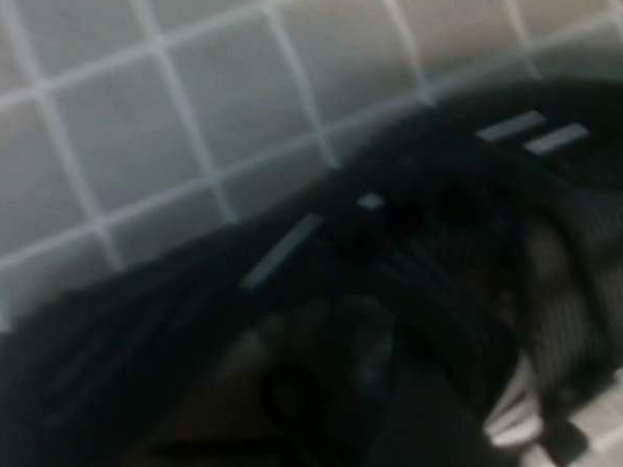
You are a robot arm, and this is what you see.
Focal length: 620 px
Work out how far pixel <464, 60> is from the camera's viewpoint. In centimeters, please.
22.0 cm.
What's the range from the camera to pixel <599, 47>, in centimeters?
22.8 cm.
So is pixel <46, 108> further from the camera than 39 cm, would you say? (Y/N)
N.
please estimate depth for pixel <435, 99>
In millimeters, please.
218 mm.
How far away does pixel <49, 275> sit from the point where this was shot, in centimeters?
19.6 cm.
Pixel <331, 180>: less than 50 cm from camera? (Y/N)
Y.
